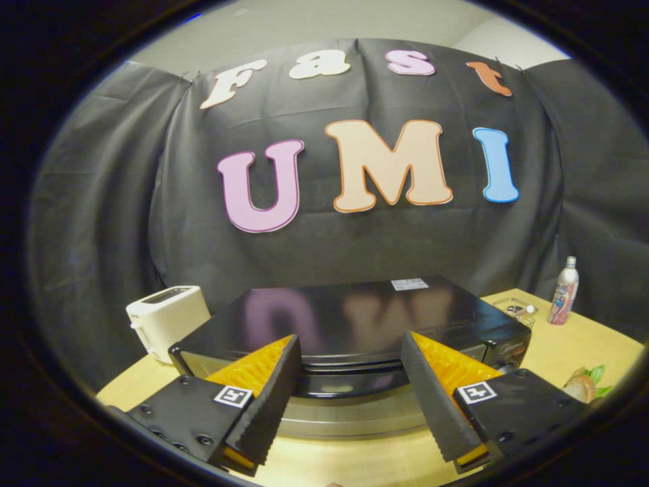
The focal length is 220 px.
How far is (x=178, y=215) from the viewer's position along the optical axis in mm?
675

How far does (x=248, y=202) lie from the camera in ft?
2.07

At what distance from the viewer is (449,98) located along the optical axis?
50.1cm

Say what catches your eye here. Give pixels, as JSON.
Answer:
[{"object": "wooden table", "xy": [568, 344]}, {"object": "bottle", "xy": [564, 291]}, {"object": "food", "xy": [582, 385]}, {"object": "white toaster", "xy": [167, 319]}]

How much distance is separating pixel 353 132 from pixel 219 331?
0.63 m

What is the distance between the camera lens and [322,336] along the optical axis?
0.588ft

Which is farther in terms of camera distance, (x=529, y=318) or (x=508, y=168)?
(x=508, y=168)

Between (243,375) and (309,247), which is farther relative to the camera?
(309,247)

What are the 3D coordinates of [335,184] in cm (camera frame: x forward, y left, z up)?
(59.1, -2.7, 18.5)

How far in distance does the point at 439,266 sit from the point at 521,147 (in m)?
0.62

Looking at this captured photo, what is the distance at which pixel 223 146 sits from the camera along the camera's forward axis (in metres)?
0.63

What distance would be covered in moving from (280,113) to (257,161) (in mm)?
201

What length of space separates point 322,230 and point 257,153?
34.6cm

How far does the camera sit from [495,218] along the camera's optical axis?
0.54 meters

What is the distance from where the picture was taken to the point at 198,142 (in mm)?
641

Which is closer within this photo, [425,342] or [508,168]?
[425,342]

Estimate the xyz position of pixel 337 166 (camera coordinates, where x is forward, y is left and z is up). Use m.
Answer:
(0.583, -0.031, 0.248)

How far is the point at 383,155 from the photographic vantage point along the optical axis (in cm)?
56.1
